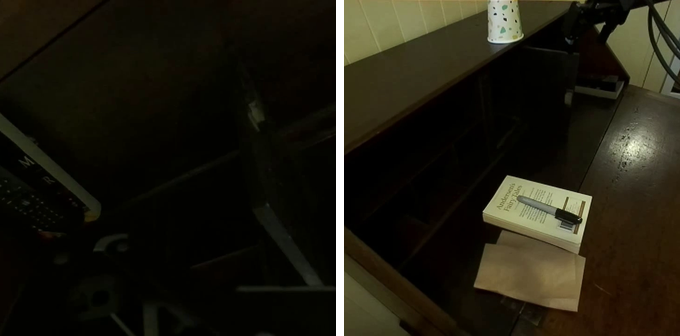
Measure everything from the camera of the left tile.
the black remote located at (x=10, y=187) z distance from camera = 0.424 m
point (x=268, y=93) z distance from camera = 0.379 m
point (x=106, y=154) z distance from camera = 0.453 m
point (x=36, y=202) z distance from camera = 0.440 m
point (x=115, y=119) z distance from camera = 0.416 m
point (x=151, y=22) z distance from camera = 0.335 m
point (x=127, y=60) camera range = 0.363 m
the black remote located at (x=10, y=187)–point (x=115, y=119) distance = 0.151 m
